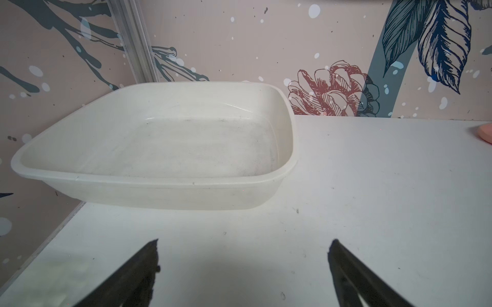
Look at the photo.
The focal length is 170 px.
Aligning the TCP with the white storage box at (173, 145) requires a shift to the left.
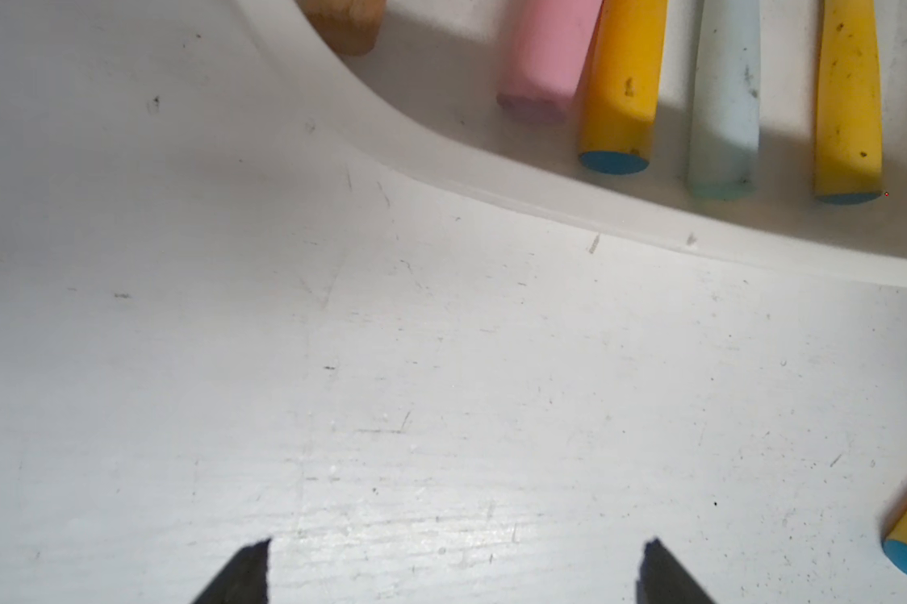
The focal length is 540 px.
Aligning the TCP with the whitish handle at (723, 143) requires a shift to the right.
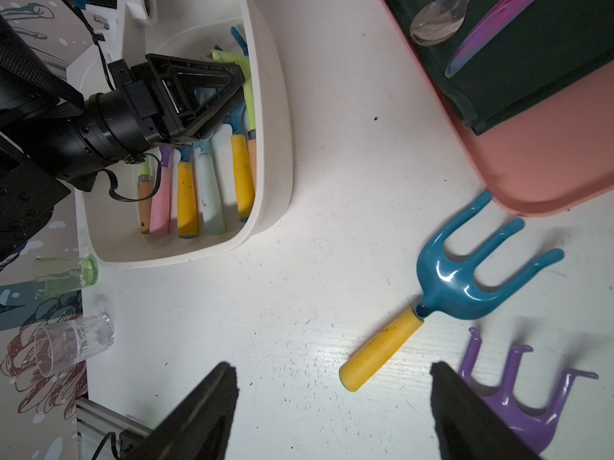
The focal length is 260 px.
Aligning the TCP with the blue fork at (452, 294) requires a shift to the right.
